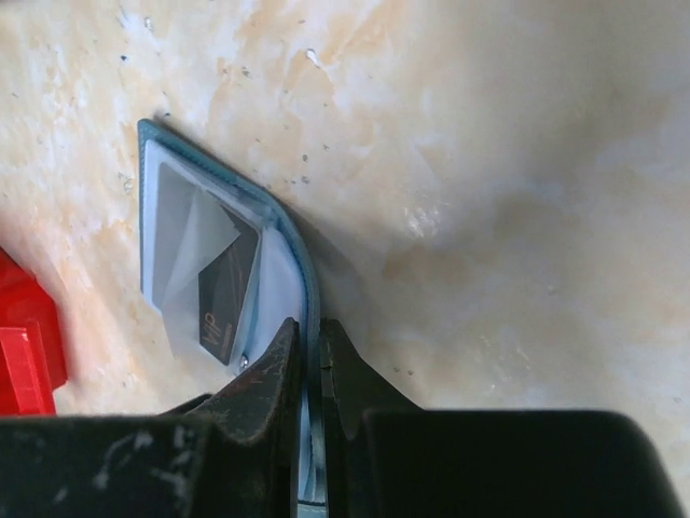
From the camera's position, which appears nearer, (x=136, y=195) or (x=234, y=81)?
(x=234, y=81)

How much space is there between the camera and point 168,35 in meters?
0.18

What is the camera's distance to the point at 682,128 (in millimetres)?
96

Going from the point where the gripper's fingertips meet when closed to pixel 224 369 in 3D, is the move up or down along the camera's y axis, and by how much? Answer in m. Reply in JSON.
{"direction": "down", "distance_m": 0.032}

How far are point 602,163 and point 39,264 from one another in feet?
1.28

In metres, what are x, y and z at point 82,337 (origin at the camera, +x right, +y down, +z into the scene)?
(-0.204, 0.061, 0.352)

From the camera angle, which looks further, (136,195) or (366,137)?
(136,195)

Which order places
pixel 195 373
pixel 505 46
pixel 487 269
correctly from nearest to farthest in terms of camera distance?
pixel 505 46 < pixel 487 269 < pixel 195 373

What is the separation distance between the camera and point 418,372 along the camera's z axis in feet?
0.53

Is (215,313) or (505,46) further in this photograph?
(215,313)

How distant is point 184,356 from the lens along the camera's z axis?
0.848 ft

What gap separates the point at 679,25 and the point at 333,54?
84 mm

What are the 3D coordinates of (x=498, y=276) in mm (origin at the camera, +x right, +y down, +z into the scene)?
(43, 5, 131)

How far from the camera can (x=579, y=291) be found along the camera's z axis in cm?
11.9

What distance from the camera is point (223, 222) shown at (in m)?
0.18

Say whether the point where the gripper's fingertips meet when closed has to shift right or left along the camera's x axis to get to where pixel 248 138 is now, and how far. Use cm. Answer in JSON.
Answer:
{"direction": "left", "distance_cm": 2.6}

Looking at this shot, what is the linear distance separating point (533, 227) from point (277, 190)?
9.0 centimetres

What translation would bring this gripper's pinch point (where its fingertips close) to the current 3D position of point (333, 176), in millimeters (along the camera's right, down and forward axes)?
(6, -48, 5)

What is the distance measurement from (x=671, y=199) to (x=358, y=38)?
0.287 feet

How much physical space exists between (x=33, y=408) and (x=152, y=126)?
0.31 m

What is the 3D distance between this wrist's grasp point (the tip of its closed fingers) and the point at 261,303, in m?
0.04

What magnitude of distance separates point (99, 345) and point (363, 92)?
29.8 centimetres

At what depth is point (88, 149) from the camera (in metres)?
0.24

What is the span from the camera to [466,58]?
116 millimetres

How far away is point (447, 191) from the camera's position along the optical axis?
0.13m

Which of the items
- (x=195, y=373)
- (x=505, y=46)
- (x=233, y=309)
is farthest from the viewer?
(x=195, y=373)

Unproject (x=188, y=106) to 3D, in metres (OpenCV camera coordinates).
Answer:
(-0.063, -0.061, 0.185)
